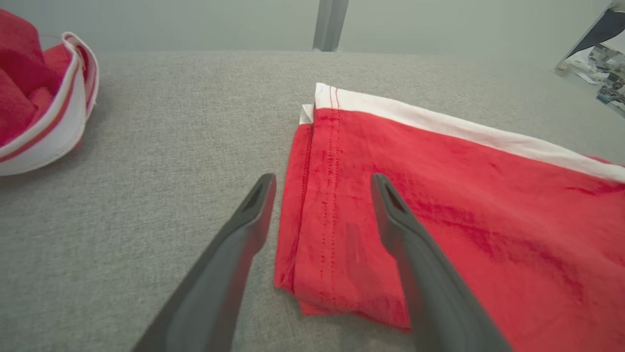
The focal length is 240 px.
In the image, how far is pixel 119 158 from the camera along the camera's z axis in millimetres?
152

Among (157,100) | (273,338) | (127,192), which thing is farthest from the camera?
(157,100)

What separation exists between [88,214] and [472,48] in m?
0.998

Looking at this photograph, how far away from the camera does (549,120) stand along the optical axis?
29.5 centimetres

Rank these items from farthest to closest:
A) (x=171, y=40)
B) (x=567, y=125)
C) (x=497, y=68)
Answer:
(x=171, y=40), (x=497, y=68), (x=567, y=125)

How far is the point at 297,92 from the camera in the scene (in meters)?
0.233

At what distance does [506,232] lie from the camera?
134 millimetres

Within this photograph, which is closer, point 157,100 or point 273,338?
point 273,338

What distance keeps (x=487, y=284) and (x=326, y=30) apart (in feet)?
2.074

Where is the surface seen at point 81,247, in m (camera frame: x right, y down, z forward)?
(-0.117, 0.040, 0.116)

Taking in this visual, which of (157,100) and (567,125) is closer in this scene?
(157,100)

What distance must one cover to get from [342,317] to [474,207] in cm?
9.8

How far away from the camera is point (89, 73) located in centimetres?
15.7

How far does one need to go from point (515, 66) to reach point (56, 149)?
24.96 inches

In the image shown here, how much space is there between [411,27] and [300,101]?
616 millimetres

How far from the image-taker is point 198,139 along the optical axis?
0.566 feet

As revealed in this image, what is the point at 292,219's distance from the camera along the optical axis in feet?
0.463

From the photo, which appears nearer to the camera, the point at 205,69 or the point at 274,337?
the point at 274,337

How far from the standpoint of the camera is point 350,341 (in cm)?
11.2

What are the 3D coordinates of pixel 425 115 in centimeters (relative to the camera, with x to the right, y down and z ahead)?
(8.7, -4.0, 18.3)

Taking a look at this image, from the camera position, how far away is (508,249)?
0.130 m

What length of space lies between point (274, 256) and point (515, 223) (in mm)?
141

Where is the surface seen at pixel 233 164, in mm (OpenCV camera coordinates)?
(-54, -3, 164)
